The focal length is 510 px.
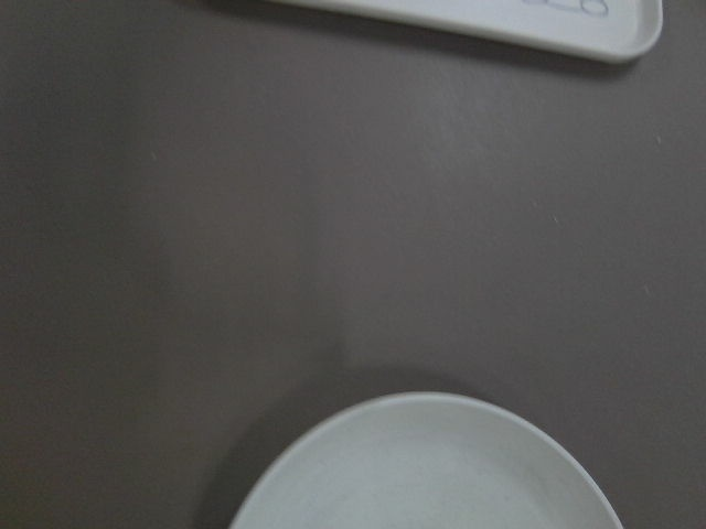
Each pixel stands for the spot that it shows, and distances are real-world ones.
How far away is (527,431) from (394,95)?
0.19 metres

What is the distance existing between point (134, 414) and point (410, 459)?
0.431 ft

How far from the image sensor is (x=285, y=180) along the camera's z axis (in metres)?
0.27

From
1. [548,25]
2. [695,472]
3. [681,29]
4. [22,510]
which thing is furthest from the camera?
[681,29]

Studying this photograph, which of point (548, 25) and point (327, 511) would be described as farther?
point (548, 25)

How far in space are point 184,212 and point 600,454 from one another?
0.24m

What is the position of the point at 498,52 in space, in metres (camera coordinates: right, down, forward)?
(0.085, -0.127, 0.302)

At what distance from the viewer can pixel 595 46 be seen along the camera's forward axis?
30.5 cm

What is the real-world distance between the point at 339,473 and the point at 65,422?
0.416 feet

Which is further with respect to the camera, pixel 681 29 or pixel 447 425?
pixel 681 29

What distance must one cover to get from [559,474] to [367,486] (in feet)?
0.29

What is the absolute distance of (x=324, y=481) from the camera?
236mm

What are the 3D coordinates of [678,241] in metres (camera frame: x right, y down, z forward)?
(0.186, -0.015, 0.293)

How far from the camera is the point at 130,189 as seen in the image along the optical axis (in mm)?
258

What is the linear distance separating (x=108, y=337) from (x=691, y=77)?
367 mm

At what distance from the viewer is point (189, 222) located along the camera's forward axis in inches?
10.19

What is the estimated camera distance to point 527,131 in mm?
294

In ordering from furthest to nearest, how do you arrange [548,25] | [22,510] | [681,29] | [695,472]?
[681,29], [548,25], [695,472], [22,510]

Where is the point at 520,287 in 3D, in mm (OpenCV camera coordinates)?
(89, 10, 275)

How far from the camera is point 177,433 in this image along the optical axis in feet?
0.78

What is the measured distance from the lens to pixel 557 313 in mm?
275

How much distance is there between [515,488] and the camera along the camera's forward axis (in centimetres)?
24.8
